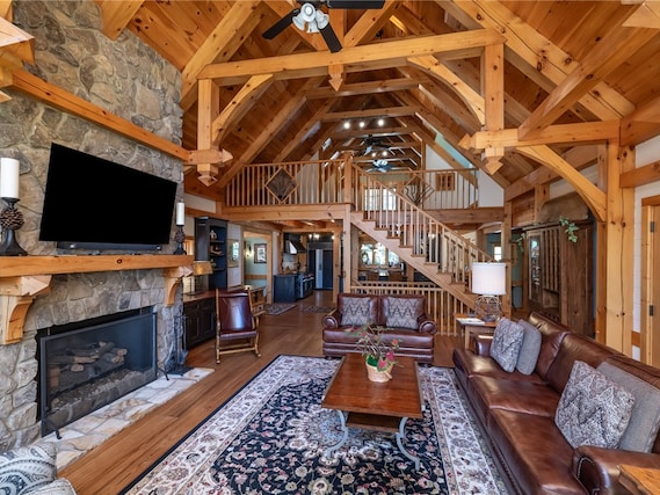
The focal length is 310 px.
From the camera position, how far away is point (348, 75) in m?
6.76

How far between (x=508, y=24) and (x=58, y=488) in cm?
490

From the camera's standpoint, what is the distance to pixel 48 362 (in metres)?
2.54

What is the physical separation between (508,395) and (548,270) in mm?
3630

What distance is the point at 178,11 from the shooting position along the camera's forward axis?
3.56 metres

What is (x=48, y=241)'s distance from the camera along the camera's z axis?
2519 mm

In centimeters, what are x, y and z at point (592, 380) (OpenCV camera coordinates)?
(155, 79, 178)

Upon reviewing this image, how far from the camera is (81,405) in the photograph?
2.78 m

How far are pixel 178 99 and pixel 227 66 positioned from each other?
78 cm

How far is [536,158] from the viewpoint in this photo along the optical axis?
3.28 metres

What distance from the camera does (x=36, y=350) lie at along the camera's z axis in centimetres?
246

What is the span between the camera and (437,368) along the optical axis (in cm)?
404

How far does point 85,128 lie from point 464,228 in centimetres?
1005

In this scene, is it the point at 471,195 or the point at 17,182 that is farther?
the point at 471,195

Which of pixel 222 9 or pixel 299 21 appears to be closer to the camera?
pixel 299 21

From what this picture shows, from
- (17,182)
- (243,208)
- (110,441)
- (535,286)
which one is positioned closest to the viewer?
(17,182)

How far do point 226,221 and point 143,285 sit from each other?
130 inches

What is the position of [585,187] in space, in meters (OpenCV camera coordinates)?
(2.77, -0.65, 3.27)

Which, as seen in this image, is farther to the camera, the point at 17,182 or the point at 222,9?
the point at 222,9

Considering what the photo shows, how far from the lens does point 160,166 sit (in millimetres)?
3669

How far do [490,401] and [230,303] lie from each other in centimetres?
358

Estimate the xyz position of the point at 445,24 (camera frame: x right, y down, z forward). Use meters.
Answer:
(1.66, -3.18, 4.35)

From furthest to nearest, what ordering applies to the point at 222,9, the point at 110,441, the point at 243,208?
the point at 243,208
the point at 222,9
the point at 110,441
